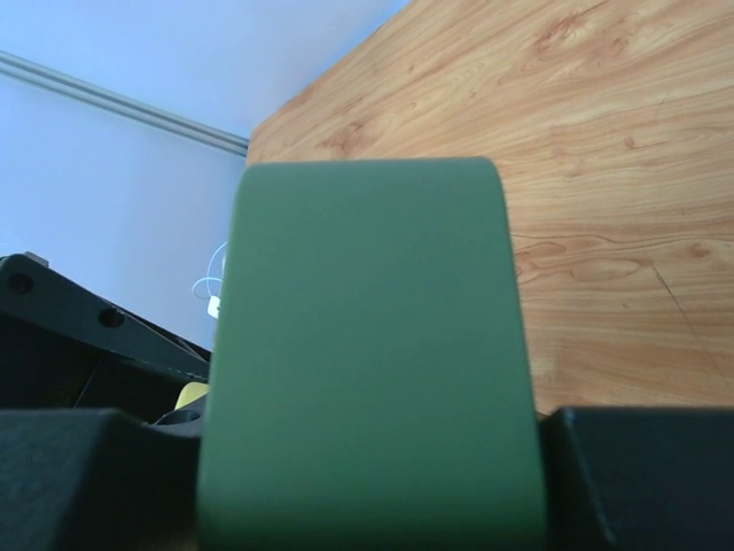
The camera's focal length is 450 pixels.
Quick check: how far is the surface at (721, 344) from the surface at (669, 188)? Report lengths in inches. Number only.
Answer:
3.6
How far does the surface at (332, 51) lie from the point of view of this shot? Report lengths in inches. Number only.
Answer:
26.0
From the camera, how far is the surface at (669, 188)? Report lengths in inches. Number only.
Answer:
10.1
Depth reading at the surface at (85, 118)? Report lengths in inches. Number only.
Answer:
33.7
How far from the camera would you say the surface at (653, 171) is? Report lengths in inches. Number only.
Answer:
10.5
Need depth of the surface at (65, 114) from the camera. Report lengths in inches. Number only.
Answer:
33.0
